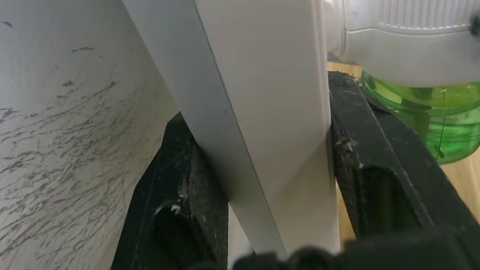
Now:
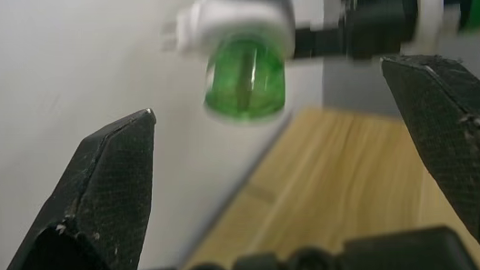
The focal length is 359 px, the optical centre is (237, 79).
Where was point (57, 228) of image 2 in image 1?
on the gripper
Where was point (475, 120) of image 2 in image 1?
on the gripper
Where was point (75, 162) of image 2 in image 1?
on the gripper
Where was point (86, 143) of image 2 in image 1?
on the gripper
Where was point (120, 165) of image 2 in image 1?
on the gripper
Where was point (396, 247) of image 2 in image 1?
on the gripper
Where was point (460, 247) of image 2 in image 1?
on the gripper
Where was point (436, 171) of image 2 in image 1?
on the gripper
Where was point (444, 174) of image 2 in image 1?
on the gripper
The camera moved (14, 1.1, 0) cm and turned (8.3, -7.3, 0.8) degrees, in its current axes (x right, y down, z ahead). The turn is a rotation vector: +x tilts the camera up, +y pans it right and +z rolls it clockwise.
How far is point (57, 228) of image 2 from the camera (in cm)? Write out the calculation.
In image 1: it moves with the camera, so can't triangulate
Depth by eye ≈ 6.1 cm
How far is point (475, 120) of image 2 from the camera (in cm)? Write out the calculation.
In image 1: it moves with the camera, so can't triangulate
Depth by eye ≈ 6.5 cm
